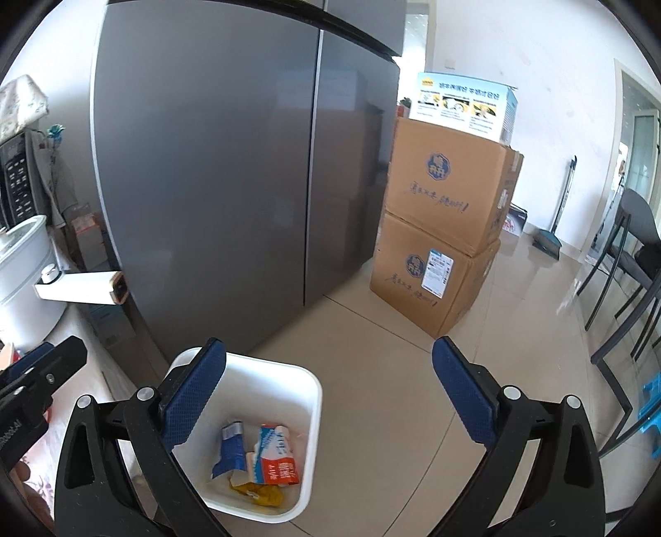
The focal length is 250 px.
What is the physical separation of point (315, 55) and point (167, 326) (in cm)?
58.8

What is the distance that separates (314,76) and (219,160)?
267 millimetres

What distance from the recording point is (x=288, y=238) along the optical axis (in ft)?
1.86

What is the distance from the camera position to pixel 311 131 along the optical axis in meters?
0.48

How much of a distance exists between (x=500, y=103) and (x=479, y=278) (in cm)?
53.1

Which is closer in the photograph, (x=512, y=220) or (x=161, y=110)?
(x=161, y=110)

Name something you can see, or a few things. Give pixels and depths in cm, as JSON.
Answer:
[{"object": "blue carton", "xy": [231, 452], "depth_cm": 35.8}, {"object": "red-and-white carton", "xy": [277, 459], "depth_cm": 34.8}, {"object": "white bin", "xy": [307, 396], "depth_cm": 34.7}]

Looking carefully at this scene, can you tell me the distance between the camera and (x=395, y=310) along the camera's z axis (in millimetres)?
854

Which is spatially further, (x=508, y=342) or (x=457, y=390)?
(x=508, y=342)

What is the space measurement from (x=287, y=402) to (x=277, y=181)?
0.40 metres

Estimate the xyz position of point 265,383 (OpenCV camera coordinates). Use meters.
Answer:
(-0.102, 0.179, 0.361)

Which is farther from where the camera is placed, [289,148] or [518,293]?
[518,293]

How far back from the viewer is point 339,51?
413 millimetres

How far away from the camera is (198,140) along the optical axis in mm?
300

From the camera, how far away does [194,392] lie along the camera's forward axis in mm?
76

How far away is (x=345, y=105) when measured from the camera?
20.65 inches

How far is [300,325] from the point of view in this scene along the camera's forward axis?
2.486 feet

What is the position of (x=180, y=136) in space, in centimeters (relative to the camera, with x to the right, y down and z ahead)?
(-20.9, -18.5, 27.2)
